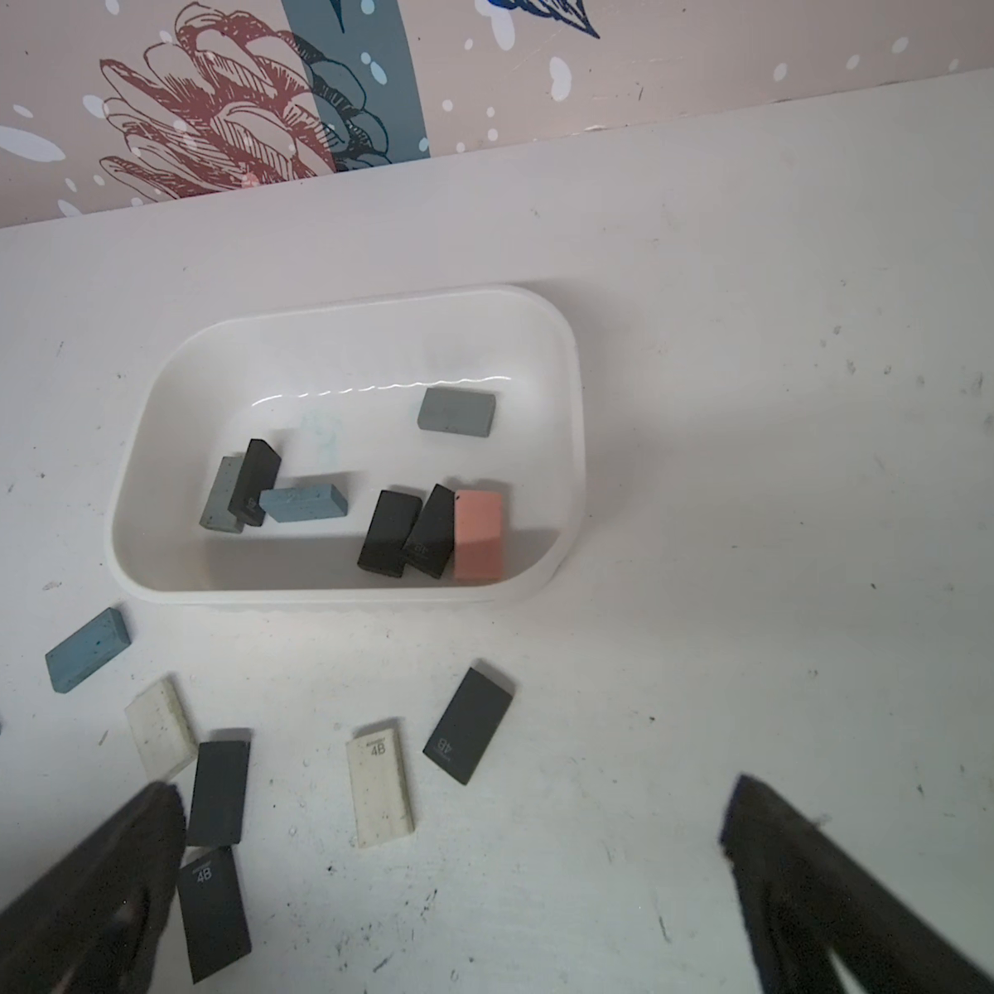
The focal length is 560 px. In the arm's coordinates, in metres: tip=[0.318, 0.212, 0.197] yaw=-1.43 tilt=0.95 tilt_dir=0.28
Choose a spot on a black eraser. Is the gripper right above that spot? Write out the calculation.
Black eraser: at (478, 706)
Where the gripper would land: (527, 804)
Gap right in the picture ≈ -0.022 m
Gap up in the picture ≈ 0.040 m
Picture right, in the arm's axes = (cos(yaw), sin(yaw)) = (cos(-1.43), sin(-1.43)) = (0.140, -0.990)
Picture up, in the arm's axes = (-sin(yaw), cos(yaw)) = (0.990, 0.140)
Move = gap right × picture right + gap up × picture up = -0.022 × (0.140, -0.990) + 0.040 × (0.990, 0.140) = (0.037, 0.027) m
Goal = tip + move = (0.318, 0.212) + (0.037, 0.027) = (0.355, 0.239) m
Distance to move = √(0.037² + 0.027²) = 0.046 m
Lined up (within 0.02 m)? 0.046 ≥ 0.02, so no
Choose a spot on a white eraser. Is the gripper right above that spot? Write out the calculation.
White eraser: at (384, 822)
Where the gripper would land: (527, 804)
Gap right in the picture ≈ -0.067 m
Gap up in the picture ≈ -0.008 m
Picture right, in the arm's axes = (cos(yaw), sin(yaw)) = (cos(-1.43), sin(-1.43)) = (0.140, -0.990)
Picture up, in the arm's axes = (-sin(yaw), cos(yaw)) = (0.990, 0.140)
Move = gap right × picture right + gap up × picture up = -0.067 × (0.140, -0.990) + (-0.008) × (0.990, 0.140) = (-0.017, 0.065) m
Goal = tip + move = (0.318, 0.212) + (-0.017, 0.065) = (0.301, 0.277) m
Distance to move = √((-0.017)² + 0.065²) = 0.067 m
Lined up (within 0.02 m)? 0.067 ≥ 0.02, so no
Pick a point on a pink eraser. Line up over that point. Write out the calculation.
Pink eraser: at (478, 505)
Where the gripper would land: (527, 804)
Gap right in the picture ≈ -0.018 m
Gap up in the picture ≈ 0.136 m
Picture right, in the arm's axes = (cos(yaw), sin(yaw)) = (cos(-1.43), sin(-1.43)) = (0.140, -0.990)
Picture up, in the arm's axes = (-sin(yaw), cos(yaw)) = (0.990, 0.140)
Move = gap right × picture right + gap up × picture up = -0.018 × (0.140, -0.990) + 0.136 × (0.990, 0.140) = (0.132, 0.037) m
Goal = tip + move = (0.318, 0.212) + (0.132, 0.037) = (0.450, 0.249) m
Distance to move = √(0.132² + 0.037²) = 0.137 m
Lined up before moving (within 0.02 m)? 0.137 ≥ 0.02, so no
